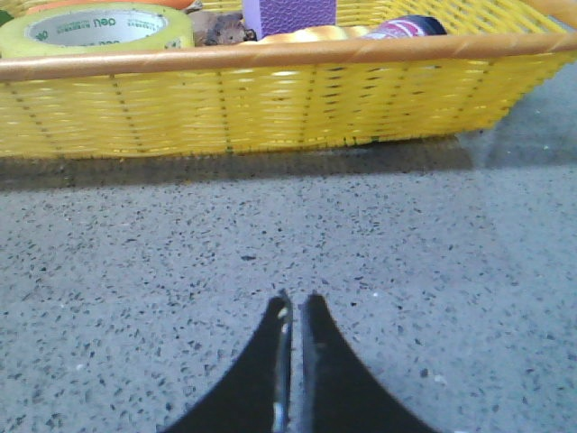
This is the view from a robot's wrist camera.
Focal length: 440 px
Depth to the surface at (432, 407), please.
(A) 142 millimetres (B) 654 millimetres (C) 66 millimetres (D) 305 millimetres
(A) 142 millimetres
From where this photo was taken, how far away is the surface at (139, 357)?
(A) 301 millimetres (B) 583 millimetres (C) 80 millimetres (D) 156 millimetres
(D) 156 millimetres
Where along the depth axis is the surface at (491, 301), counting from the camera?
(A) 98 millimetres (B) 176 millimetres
(B) 176 millimetres
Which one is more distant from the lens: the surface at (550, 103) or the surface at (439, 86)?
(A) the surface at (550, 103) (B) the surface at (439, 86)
(A) the surface at (550, 103)
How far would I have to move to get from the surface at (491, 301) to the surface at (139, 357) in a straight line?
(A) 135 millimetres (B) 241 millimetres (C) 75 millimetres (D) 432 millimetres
(A) 135 millimetres
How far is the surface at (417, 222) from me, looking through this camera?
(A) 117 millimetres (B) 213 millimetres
(B) 213 millimetres
